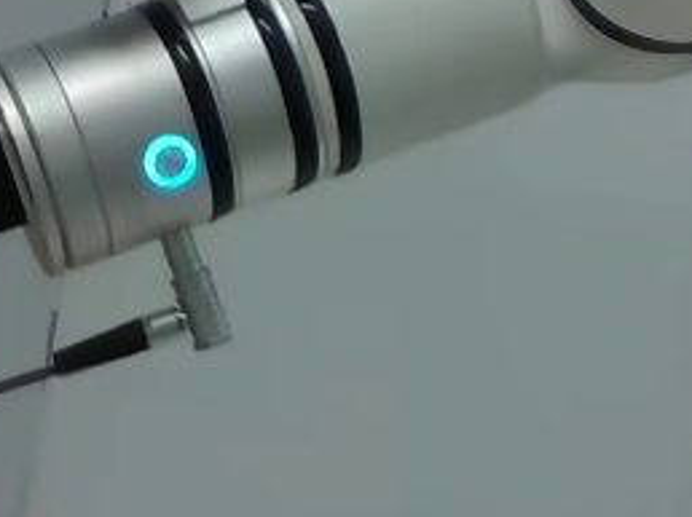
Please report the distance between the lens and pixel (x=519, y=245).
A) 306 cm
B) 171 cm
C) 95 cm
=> C
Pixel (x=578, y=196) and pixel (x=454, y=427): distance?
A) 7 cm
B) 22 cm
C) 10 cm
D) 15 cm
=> D
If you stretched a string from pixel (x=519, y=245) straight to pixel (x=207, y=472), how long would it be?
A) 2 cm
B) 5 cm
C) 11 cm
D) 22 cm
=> D
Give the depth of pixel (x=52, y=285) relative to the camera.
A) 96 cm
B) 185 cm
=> A
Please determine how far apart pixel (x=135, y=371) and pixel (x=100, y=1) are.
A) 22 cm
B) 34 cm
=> A
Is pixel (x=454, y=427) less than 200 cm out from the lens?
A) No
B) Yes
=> B
